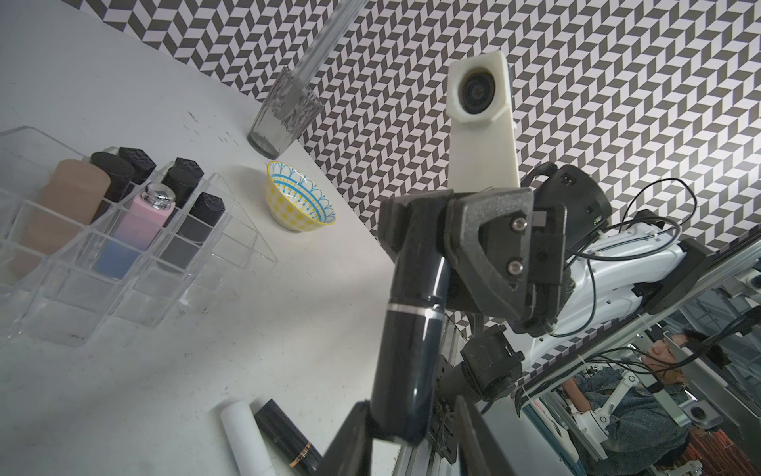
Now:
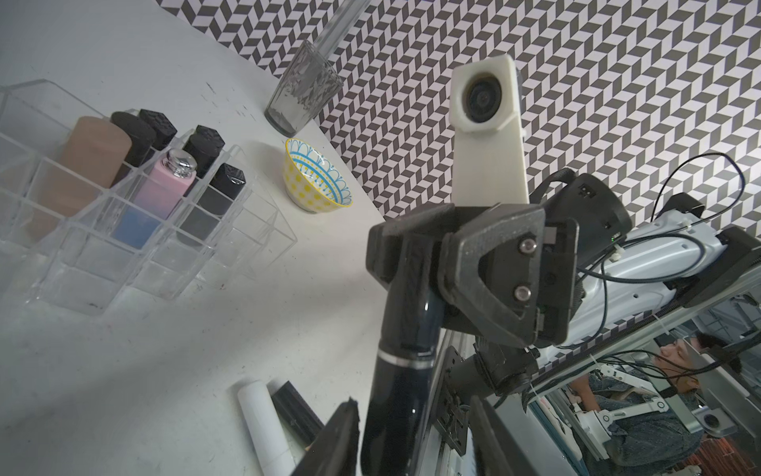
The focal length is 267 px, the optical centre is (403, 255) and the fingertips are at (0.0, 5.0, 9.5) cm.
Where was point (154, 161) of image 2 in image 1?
[134, 195]
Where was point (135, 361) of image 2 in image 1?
[117, 389]
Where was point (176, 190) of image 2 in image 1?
[155, 222]
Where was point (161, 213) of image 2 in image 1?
[140, 244]
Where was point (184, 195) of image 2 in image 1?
[163, 226]
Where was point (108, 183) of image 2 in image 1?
[88, 220]
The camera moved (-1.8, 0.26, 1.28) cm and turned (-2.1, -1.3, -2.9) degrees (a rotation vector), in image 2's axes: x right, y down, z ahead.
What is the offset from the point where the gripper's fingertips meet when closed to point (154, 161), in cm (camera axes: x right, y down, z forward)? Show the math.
Same point in image 1: (134, 195)
Lens distortion: small, but non-square pixels can throw off triangulation
Depth ≈ 17.5 cm
Right of the camera ≈ -16.4 cm
Down from the camera ≈ -5.8 cm
Offset = (right, down, depth) - fingertips = (-16.4, -5.8, 17.5) - (0.0, 5.0, 9.5) = (-16.4, -10.8, 8.0) cm
Between the fingers? no
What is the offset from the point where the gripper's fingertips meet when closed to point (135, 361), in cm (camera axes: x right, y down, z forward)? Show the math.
Same point in image 1: (117, 389)
Lens distortion: small
Corrected for the turn = (117, 389) rotated by (2.1, 1.3, 2.9) degrees = (128, 360)
Shift in x = 128 - 135 = -7 px, too small to triangulate
Depth ≈ 16.8 cm
Right of the camera ≈ -17.0 cm
Down from the camera ≈ 6.2 cm
Offset = (right, down, depth) - fingertips = (-17.0, 6.2, 16.8) - (0.0, 5.0, 9.5) = (-17.0, 1.2, 7.3) cm
Between the fingers? no
